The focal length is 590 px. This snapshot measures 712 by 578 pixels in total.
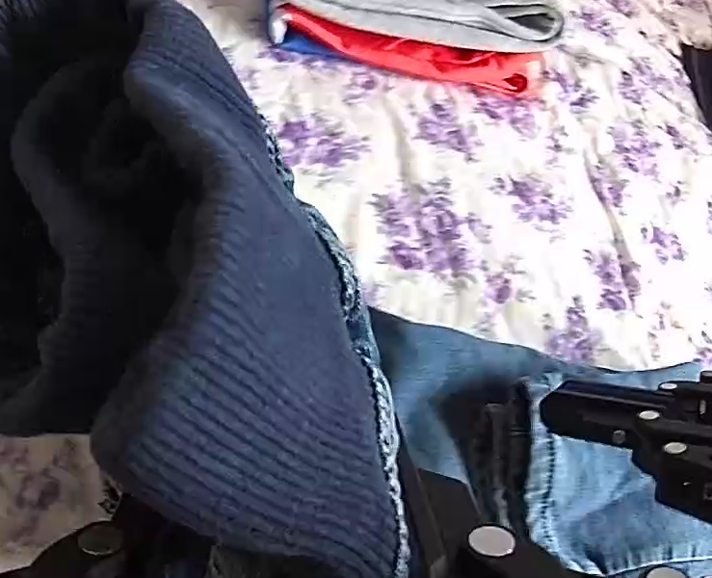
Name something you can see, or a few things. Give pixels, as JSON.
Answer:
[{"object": "dark ribbed waistband", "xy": [146, 288]}]

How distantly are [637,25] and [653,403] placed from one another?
1.920 ft

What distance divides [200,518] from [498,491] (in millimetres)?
234

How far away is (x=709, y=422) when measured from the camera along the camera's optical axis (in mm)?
205

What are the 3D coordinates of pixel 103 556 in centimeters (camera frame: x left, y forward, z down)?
(3.4, 7.0, 3.7)

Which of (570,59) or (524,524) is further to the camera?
(570,59)

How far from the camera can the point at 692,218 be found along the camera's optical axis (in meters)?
0.48

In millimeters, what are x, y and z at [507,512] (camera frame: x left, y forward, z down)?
(-74, 263, 106)

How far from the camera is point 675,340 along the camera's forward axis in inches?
15.81

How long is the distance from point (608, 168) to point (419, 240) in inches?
8.78

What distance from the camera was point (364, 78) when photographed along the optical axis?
1.299 ft

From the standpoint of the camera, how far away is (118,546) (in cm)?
7.2

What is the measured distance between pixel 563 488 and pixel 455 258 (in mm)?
150

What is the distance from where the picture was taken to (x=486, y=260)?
1.174ft

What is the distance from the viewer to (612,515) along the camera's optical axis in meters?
0.27

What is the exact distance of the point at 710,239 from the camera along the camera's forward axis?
0.48 meters

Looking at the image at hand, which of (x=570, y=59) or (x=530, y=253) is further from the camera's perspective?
(x=570, y=59)

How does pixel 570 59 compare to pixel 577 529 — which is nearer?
pixel 577 529
